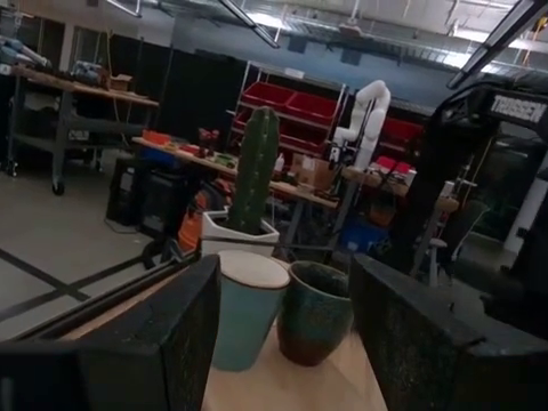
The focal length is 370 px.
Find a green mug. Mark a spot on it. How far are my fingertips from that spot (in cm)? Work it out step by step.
Where the fingertips would meet: at (290, 273), depth ≈ 11.0 cm
Green mug: at (255, 281), depth ≈ 39.6 cm
Forward = object depth - fingertip depth = 39.6 - 11.0 = 28.6 cm
Right of the fingertips ≈ -1.1 cm
Down from the fingertips ≈ 5.9 cm
Straight-line distance = √(forward² + right² + down²) = √(28.6² + (-1.1)² + 5.9²) = 29.2 cm
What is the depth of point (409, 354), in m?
0.07
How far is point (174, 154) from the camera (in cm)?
284.4
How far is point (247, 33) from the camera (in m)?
4.78
